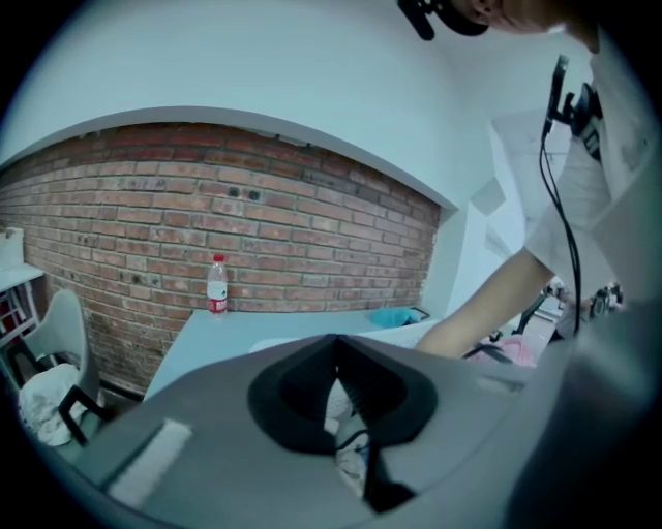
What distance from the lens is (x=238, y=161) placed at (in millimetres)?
446

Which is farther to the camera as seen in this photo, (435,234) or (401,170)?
(435,234)

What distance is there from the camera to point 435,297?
904mm

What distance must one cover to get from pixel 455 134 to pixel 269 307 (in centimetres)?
144.9

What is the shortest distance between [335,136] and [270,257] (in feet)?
1.575

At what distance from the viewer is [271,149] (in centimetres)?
48.1

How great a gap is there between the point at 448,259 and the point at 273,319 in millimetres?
1024

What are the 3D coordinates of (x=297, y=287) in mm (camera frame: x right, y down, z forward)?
(-148, 118, 623)

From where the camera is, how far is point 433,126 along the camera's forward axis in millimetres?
598

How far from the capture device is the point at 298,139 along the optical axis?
0.494 meters

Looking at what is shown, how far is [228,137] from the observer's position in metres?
0.408

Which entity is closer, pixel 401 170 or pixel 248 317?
pixel 248 317

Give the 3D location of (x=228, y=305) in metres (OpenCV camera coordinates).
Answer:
(-0.405, 0.179, 0.521)

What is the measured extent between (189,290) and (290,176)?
1.871 ft

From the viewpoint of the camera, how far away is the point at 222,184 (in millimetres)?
442

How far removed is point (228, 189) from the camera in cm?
45.4

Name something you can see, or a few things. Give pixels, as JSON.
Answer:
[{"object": "water bottle", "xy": [216, 285]}]

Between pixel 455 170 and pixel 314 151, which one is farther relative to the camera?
pixel 455 170
